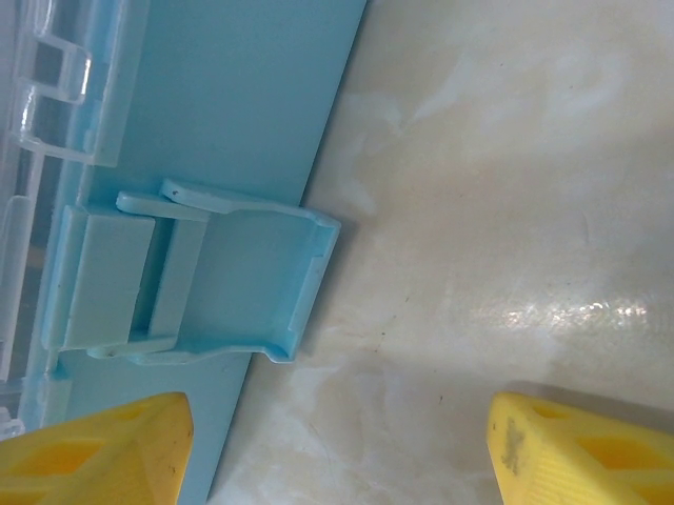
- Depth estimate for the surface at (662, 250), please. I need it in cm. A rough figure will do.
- 8 centimeters
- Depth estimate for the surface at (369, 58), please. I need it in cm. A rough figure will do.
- 13 centimeters
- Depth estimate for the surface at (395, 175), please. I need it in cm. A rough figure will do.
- 12 centimeters
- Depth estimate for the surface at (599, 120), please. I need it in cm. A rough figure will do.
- 9 centimeters
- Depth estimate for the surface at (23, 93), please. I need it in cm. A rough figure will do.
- 8 centimeters
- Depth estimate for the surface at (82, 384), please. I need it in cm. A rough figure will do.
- 11 centimeters
